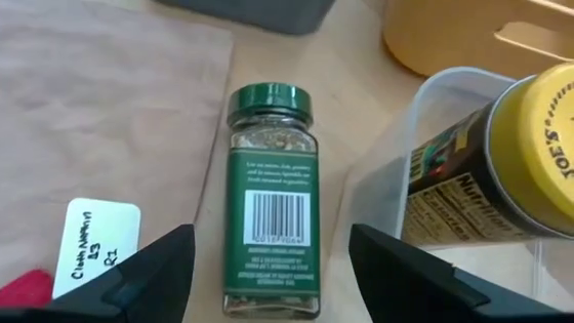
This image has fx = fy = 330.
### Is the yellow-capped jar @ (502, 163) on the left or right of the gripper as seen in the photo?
Right.

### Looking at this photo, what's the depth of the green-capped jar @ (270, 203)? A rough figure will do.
Around 14 cm.

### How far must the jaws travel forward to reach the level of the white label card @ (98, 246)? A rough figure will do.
Around 5 cm.

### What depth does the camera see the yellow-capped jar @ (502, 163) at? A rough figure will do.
Around 9 cm.

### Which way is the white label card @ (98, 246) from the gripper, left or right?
Left.

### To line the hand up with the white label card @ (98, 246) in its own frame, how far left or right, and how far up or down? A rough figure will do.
Left 8 cm / down 3 cm.

